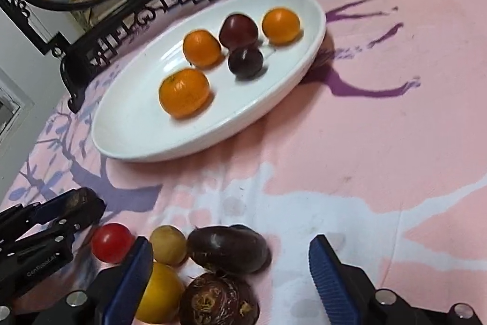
Query: At a 0.6 inches opening, is the dark cherry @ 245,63 too wide for the gripper fingers?
Result: Yep.
Query: which direction does the dark cherry need to be dragged to reach the white oval plate @ 131,128, right or left?
Result: Left.
Query: Up or down in the image: which way must the dark brown fruit @ 219,310 move to reach the white oval plate @ 131,128?
Result: Up.
